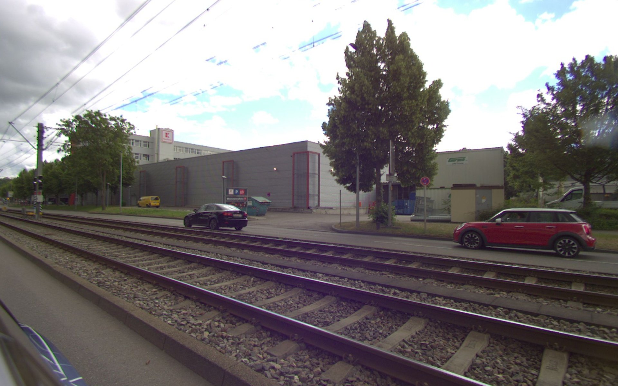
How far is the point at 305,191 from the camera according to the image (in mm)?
42794

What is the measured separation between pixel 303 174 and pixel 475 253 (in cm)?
3444

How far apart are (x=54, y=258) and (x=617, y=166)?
75.6 feet

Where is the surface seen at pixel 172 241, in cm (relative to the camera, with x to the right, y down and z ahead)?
(-433, 158, 1052)

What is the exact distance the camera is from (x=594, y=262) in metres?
7.97

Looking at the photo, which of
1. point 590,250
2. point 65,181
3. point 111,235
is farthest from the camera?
point 65,181

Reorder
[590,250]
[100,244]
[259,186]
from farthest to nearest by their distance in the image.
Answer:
1. [259,186]
2. [100,244]
3. [590,250]

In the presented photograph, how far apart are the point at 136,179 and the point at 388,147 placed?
62.9m

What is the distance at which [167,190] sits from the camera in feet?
213

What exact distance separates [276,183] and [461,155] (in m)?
27.2

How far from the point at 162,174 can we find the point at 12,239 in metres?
58.3

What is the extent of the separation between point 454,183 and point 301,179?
22.4m

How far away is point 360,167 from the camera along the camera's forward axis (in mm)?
19046

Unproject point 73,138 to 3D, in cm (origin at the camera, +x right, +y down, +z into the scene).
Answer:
(-3246, -732, 4512)

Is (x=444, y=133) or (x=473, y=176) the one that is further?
(x=473, y=176)

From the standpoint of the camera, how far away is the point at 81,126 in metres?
45.9

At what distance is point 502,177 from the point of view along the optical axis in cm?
2272

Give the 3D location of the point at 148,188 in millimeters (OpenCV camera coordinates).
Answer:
(-33670, -658, 69561)

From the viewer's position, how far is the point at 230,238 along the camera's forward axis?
12299 millimetres

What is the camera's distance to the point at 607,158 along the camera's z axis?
599 inches

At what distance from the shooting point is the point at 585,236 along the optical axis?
909 centimetres

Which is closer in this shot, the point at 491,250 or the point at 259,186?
the point at 491,250

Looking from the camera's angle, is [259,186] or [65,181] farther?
[65,181]
